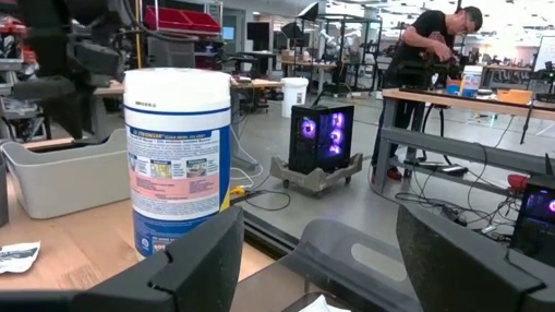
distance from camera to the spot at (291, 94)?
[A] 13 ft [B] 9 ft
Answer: A
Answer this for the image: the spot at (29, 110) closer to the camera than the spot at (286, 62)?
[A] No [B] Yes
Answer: B
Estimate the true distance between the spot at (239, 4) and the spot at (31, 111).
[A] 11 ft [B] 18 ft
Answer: A
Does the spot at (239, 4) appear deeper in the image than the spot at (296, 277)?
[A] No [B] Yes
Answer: B
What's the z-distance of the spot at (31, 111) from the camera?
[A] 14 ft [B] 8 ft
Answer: B
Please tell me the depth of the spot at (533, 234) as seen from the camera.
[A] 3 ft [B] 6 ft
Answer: B
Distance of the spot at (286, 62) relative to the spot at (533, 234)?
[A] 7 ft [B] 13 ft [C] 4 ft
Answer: B
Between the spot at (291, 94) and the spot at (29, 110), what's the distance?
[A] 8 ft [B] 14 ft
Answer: A
